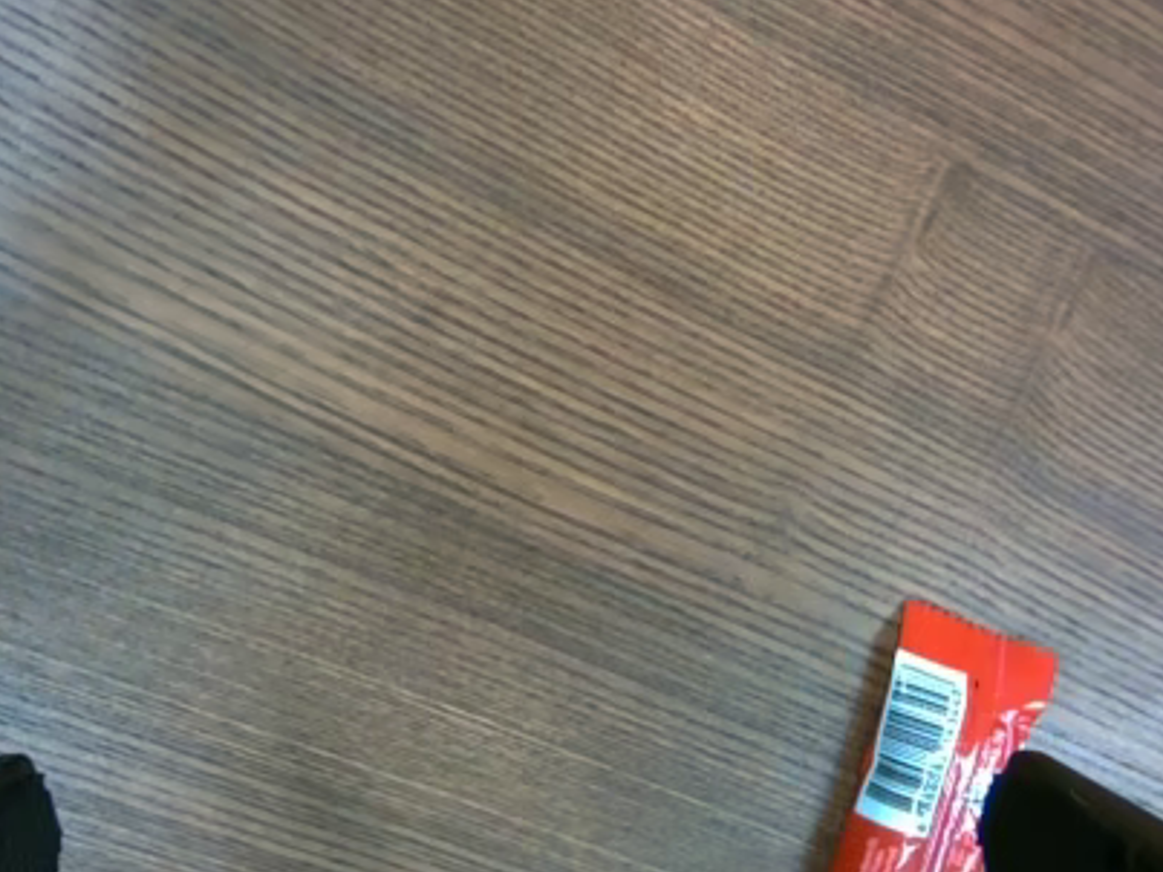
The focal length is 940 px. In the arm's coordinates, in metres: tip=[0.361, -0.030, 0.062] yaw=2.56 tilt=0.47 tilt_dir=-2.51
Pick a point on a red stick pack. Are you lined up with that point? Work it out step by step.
Red stick pack: pixel (973, 679)
Spot straight below the gripper: (448, 654)
Offset right in the image ≈ 0.101 m
Offset up in the image ≈ -0.006 m
Image right, in the arm's axes = (cos(yaw), sin(yaw)) = (cos(2.56), sin(2.56)) = (-0.836, 0.549)
Image up, in the arm's axes = (-sin(yaw), cos(yaw)) = (-0.549, -0.836)
Move = offset right × image right + offset up × image up = 0.101 × (-0.836, 0.549) + (-0.006) × (-0.549, -0.836) = (-0.081, 0.060) m
Goal = tip + move = (0.361, -0.030) + (-0.081, 0.060) = (0.280, 0.030) m
Distance to move = √((-0.081)² + 0.060²) = 0.101 m
Lined up (within 0.02 m)? 0.101 ≥ 0.02, so no
